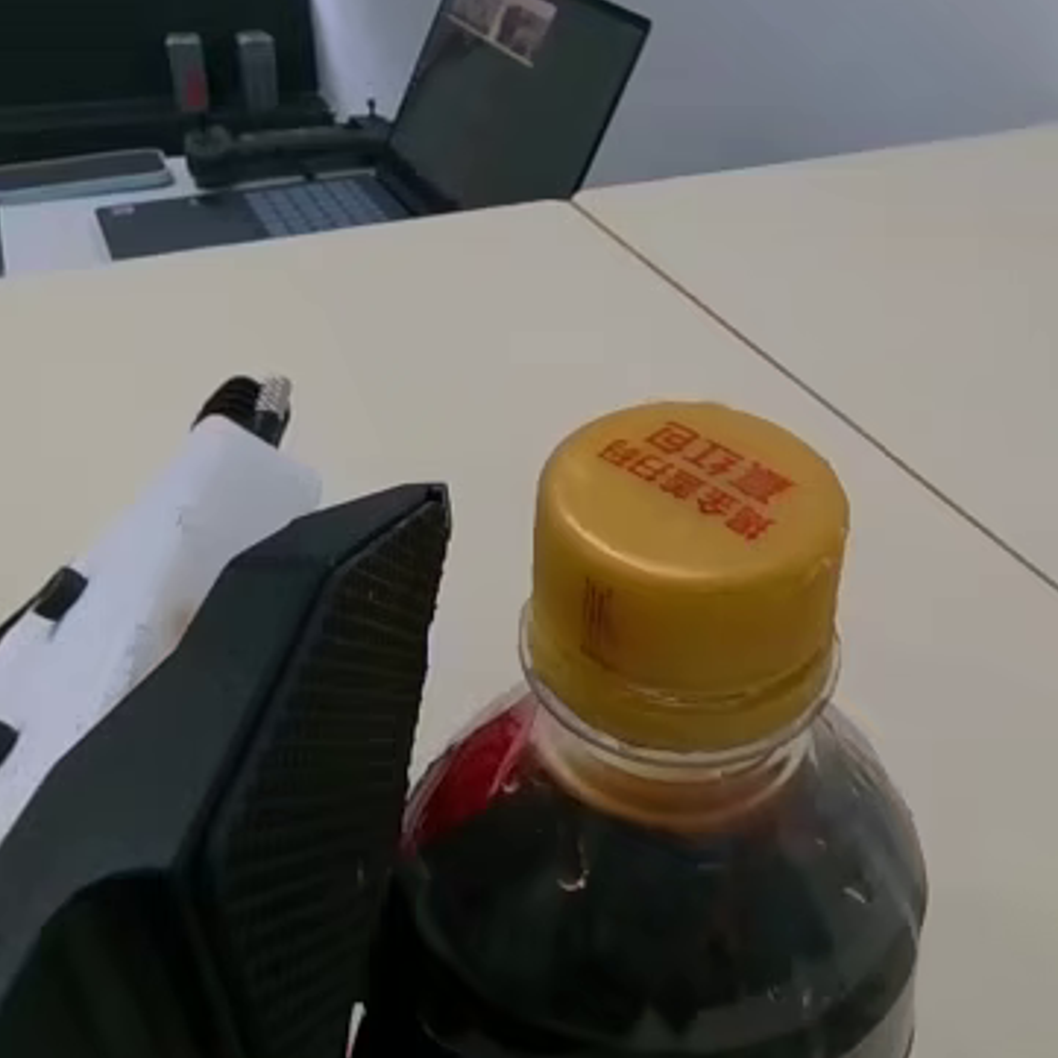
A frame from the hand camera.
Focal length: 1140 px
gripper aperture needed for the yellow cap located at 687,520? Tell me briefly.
Probably around 2 centimeters.
